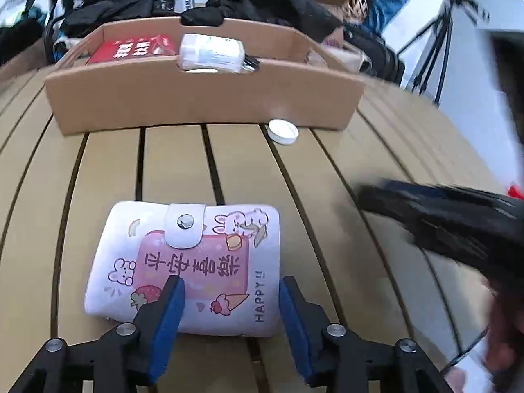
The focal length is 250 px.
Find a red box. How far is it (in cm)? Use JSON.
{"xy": [134, 49], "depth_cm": 26.7}
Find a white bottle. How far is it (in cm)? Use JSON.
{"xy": [212, 53], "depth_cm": 26.6}
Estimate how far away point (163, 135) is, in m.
0.21
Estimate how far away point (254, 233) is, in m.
0.14
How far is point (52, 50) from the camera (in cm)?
36.7
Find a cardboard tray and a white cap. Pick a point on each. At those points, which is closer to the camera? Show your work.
Cardboard tray: at (199, 92), depth: about 20.0 cm
White cap: at (283, 131), depth: about 22.8 cm
Comparison: 20.0 < 22.8
Answer: cardboard tray
